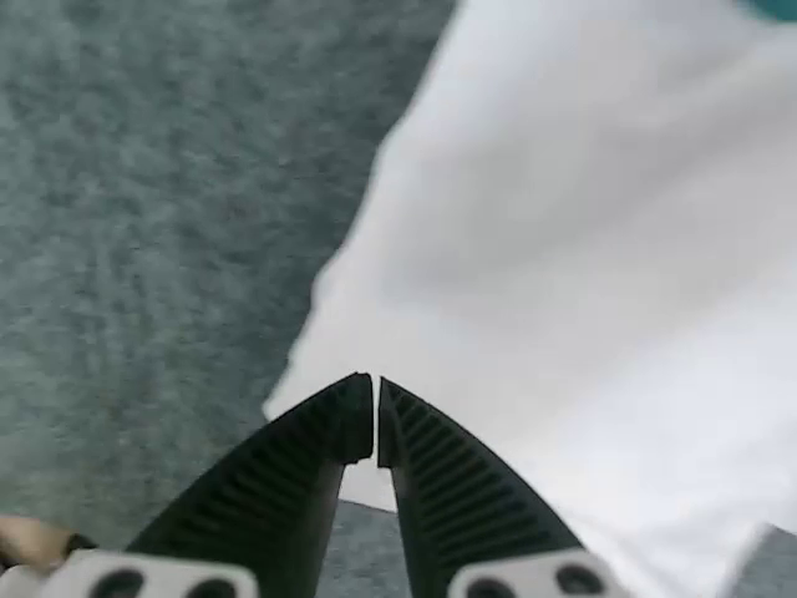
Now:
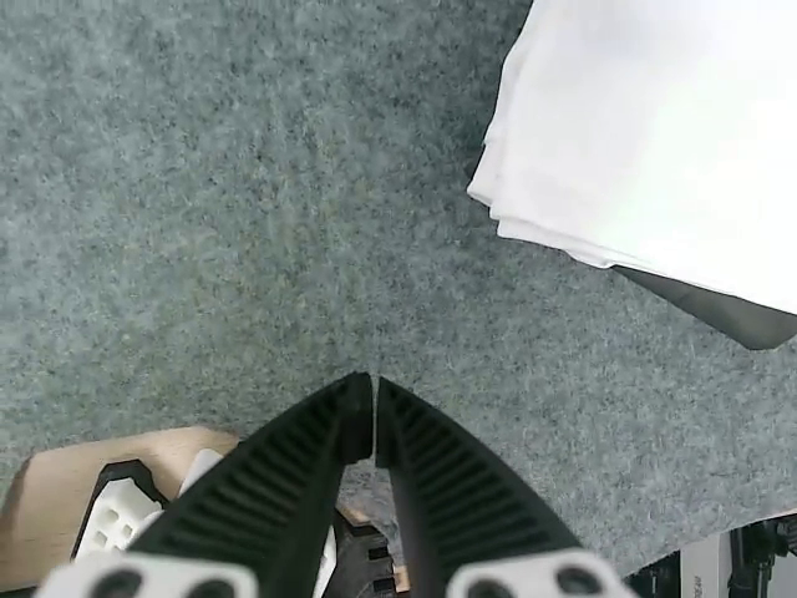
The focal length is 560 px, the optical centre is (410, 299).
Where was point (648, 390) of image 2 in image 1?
hidden
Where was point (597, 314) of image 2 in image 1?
hidden
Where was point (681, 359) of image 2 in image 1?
hidden
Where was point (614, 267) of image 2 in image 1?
hidden
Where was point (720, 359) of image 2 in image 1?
hidden
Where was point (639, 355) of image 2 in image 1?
hidden
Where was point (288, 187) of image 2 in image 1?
[110, 325]
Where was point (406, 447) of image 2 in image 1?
on the gripper
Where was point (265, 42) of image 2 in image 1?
[88, 180]
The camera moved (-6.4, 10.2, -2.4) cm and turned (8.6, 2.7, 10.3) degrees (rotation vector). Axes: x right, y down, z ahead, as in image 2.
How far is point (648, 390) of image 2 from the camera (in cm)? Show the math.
Match in image 1: hidden, so can't triangulate
Estimated depth ≈ 25.5 cm
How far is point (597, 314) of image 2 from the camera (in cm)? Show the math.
Match in image 1: hidden, so can't triangulate
Estimated depth ≈ 24.5 cm
